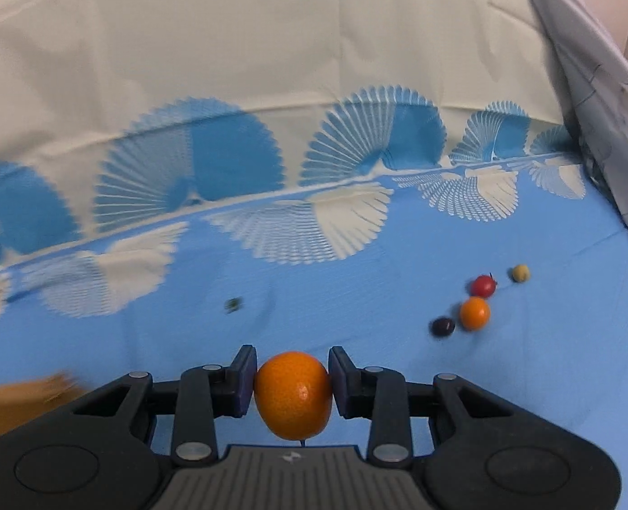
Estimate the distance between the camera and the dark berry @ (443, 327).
~35.3 cm
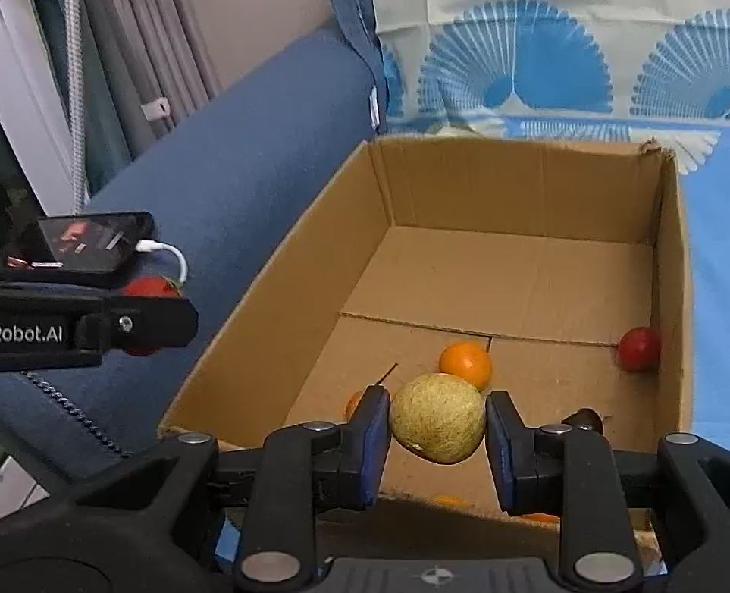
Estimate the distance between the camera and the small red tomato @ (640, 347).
~37.3 cm
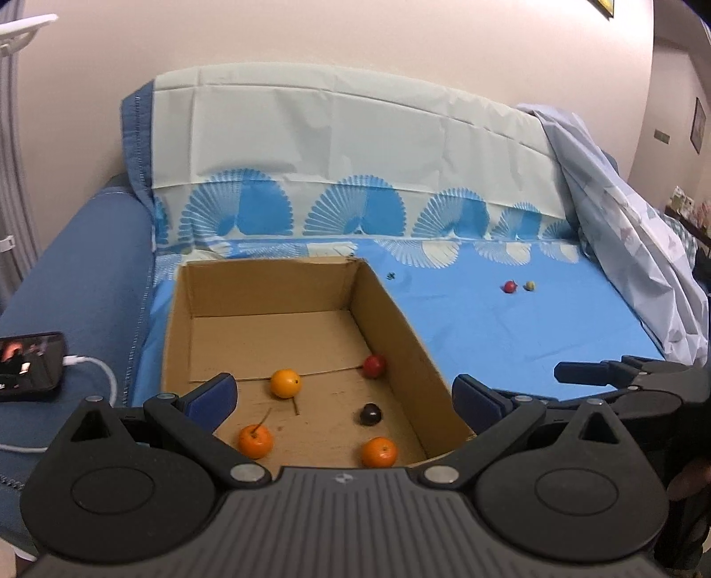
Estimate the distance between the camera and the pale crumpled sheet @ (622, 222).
~82.8 cm
